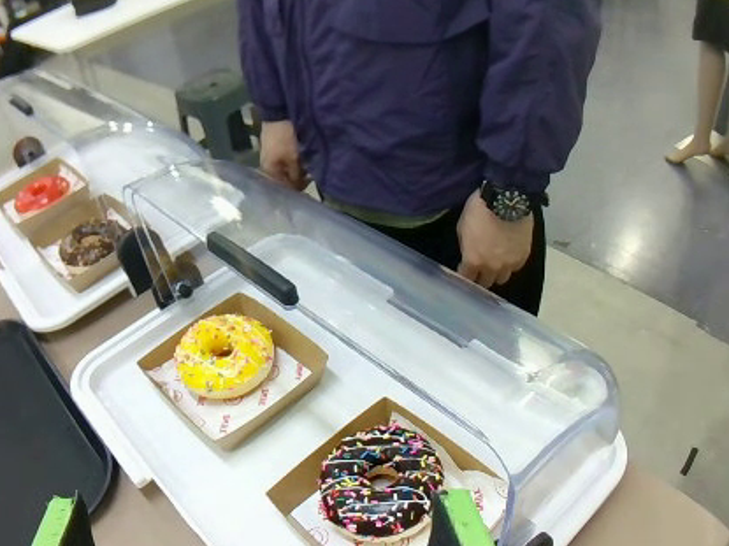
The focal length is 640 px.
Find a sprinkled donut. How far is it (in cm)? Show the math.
Pixel: (392, 452)
Endpoints: (320, 499), (440, 467)
Size in the image = sqrt((440 - 320)^2 + (499 - 467)^2) = 124 px
True size ≈ 9.3 cm
Depth = focal length * true size / size in the image = 640 * 9.3 / 124 = 48.0 cm
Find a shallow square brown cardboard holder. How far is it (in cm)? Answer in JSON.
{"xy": [287, 336], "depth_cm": 60.9}
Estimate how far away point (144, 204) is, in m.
0.626
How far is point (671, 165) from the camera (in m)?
2.113
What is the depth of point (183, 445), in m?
0.554
